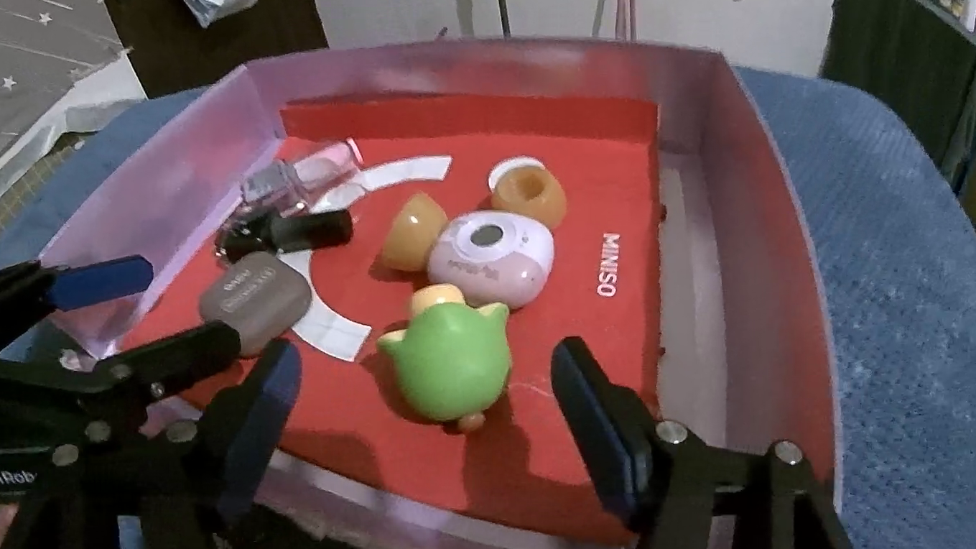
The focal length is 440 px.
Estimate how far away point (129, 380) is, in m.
0.10
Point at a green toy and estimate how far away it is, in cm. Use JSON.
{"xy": [452, 355], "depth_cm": 13.5}
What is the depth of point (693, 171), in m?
0.21
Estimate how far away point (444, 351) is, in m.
0.14
